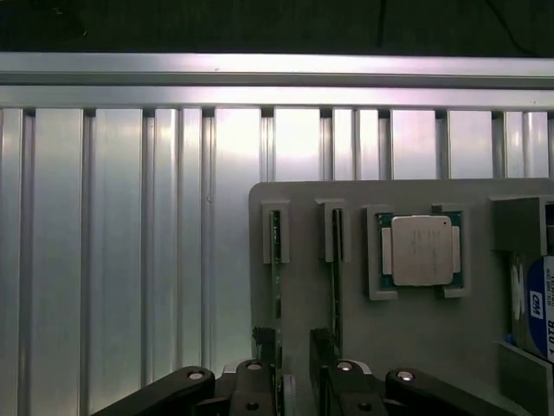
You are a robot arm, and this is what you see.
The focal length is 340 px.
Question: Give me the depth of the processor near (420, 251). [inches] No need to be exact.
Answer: 8 in

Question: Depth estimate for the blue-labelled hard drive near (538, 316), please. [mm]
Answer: 195 mm

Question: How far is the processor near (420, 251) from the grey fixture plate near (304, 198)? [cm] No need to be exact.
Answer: 8 cm

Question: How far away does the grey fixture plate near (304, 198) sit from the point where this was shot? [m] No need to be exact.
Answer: 0.22 m

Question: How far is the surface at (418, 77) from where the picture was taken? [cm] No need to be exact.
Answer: 23 cm

